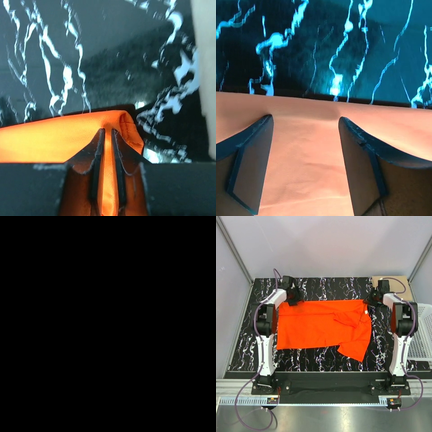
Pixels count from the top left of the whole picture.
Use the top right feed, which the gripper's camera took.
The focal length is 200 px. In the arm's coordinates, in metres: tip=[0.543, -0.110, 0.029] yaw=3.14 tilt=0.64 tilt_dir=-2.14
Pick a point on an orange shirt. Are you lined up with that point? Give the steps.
Orange shirt: pixel (302, 164)
Where the gripper would land, going straight down: (300, 114)
Error right in the picture ≈ 0.003 m
Error up in the picture ≈ -0.049 m
Picture right, in the arm's axes = (cos(yaw), sin(yaw)) = (cos(3.14), sin(3.14)) = (-1.000, 0.002)
Picture up, in the arm's axes = (-sin(yaw), cos(yaw)) = (-0.002, -1.000)
Move = error right × picture right + error up × picture up = 0.003 × (-1.000, 0.002) + (-0.049) × (-0.002, -1.000) = (-0.003, 0.049) m
Goal = tip + move = (0.543, -0.110) + (-0.003, 0.049) = (0.540, -0.061) m
Length of the move = √((-0.003)² + 0.049²) = 0.049 m
Lined up (within 0.02 m)? 0.049 ≥ 0.02, so no
